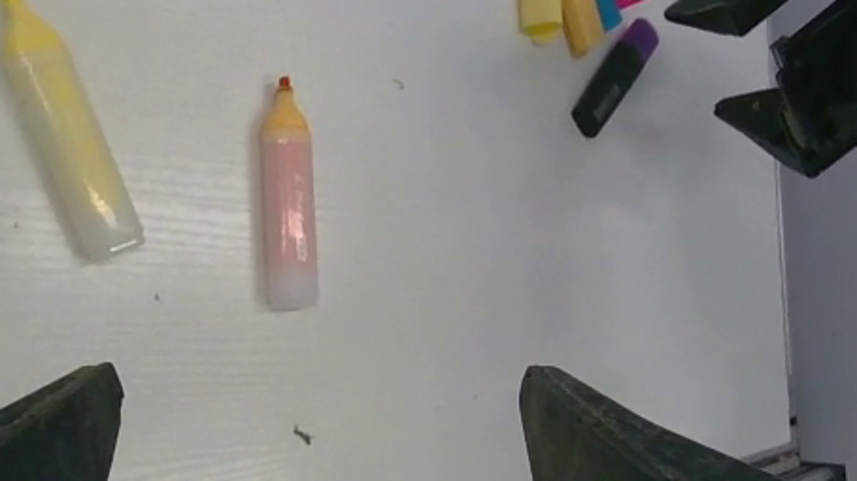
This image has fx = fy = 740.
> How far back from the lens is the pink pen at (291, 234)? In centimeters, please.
32.2 centimeters.
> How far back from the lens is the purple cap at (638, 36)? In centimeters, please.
49.7 centimeters.
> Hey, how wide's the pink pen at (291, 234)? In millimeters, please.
22 millimeters.
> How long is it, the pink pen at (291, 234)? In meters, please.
0.102 meters.
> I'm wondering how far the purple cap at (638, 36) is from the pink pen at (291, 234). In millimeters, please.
319 millimeters.
